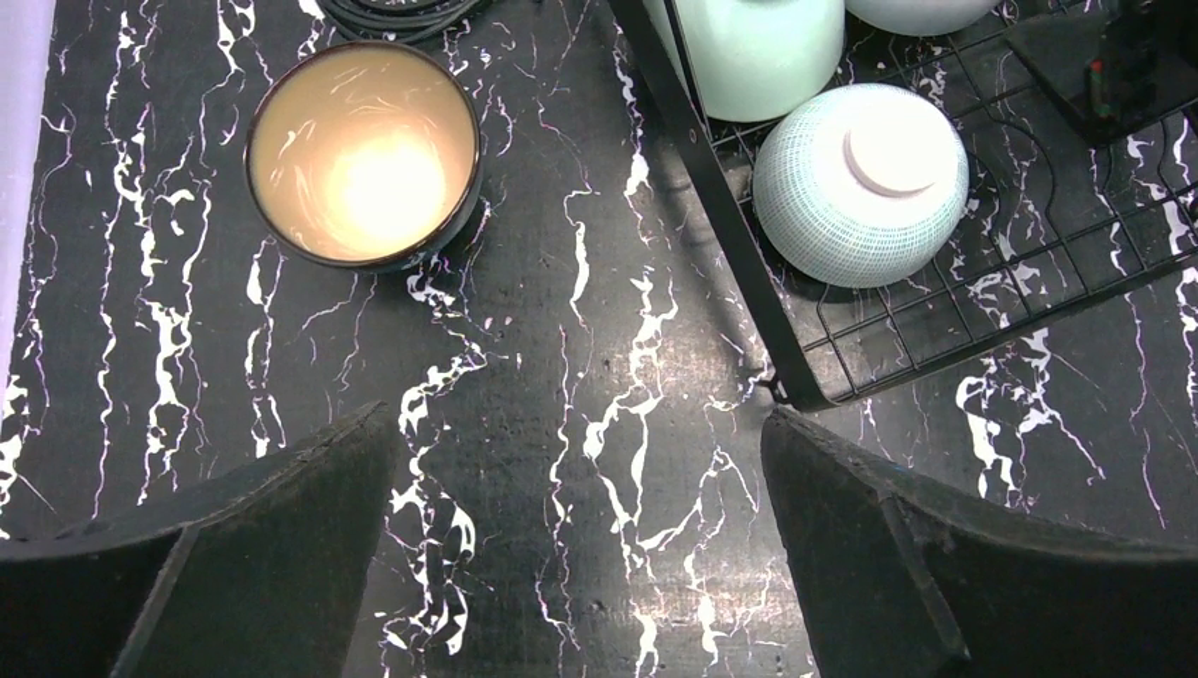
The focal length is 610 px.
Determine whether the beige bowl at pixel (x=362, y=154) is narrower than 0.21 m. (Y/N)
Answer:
Y
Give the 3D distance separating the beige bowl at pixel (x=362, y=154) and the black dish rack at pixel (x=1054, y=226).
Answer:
0.396 m
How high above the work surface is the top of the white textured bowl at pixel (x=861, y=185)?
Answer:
0.083 m
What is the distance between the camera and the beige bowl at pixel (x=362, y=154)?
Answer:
0.310 m
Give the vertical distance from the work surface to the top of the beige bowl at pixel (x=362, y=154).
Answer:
0.067 m
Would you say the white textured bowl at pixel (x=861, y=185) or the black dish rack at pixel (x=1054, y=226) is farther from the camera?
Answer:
the black dish rack
